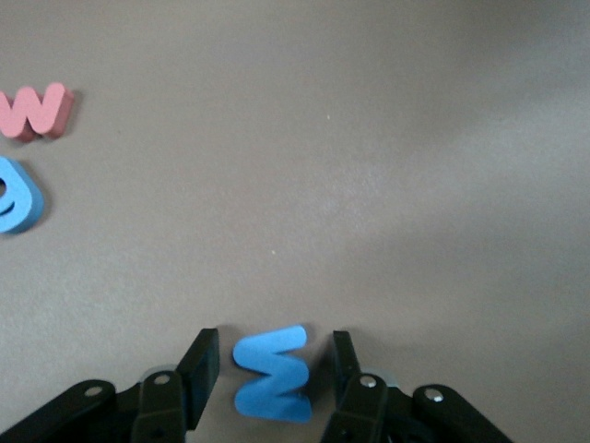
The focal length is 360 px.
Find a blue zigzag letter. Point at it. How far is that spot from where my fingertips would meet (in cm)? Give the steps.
Where the fingertips would meet: pixel (275, 360), depth ≈ 16.4 cm
Blue zigzag letter: pixel (273, 373), depth ≈ 14.9 cm
Ahead = object depth − fingertip depth = 14.9 − 16.4 = -1.5 cm
Right of the fingertips ≈ 0.0 cm
Down from the fingertips ≈ -0.1 cm
Distance = √(ahead² + right² + down²) = √((-1.5)² + 0.0² + (-0.1)²) = 1.5 cm
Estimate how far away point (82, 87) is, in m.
0.176
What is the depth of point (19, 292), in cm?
16.0
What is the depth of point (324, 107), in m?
0.175
